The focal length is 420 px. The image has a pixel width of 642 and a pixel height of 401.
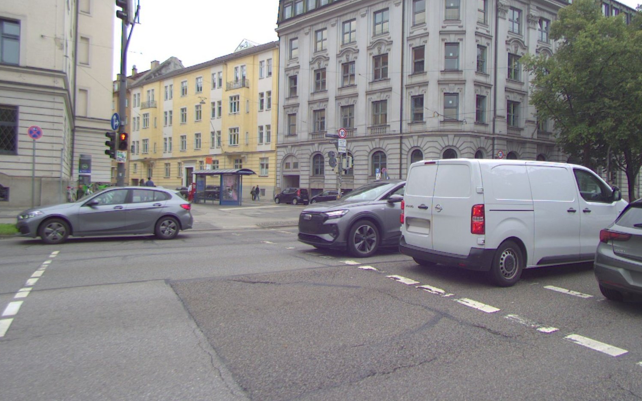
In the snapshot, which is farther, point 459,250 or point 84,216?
point 84,216

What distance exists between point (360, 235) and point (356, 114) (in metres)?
33.5

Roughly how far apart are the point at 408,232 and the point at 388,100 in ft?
111

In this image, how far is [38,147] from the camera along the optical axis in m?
20.5

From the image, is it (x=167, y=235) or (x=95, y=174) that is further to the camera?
(x=95, y=174)

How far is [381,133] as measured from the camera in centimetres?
3850

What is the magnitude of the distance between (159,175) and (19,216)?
5122 cm

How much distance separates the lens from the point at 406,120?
37325 mm

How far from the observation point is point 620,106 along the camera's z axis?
89.4 ft

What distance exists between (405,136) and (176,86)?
128ft

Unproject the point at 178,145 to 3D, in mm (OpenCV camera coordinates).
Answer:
(-20892, -7716, 61446)

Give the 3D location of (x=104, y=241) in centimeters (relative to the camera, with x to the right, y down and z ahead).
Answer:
(-550, 100, 1078)

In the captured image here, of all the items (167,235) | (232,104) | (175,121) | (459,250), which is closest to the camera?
(459,250)

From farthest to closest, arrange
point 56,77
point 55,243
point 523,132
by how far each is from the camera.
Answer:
1. point 523,132
2. point 56,77
3. point 55,243

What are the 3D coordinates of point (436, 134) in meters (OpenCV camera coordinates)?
(9.84, -5.45, 35.67)

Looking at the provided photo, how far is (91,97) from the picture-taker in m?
34.9

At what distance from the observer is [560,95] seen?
112ft

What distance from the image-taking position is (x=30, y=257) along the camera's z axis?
8.12 m

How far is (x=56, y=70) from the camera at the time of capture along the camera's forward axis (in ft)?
67.6

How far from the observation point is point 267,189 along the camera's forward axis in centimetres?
4939

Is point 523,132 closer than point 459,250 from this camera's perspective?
No

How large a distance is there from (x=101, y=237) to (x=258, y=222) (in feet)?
20.9

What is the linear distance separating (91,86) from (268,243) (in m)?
31.9
